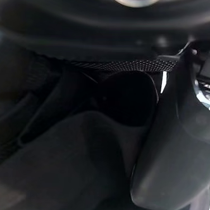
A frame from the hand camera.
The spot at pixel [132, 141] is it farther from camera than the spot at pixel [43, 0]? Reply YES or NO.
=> YES.
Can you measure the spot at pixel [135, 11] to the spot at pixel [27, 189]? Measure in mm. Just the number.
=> 86
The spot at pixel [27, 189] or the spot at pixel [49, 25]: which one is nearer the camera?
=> spot at pixel [49, 25]
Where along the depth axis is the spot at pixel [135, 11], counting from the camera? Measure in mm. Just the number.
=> 45
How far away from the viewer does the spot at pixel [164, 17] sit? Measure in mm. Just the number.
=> 44
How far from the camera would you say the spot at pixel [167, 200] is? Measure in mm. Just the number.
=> 72
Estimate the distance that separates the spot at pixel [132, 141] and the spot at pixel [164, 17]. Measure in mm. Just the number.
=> 50
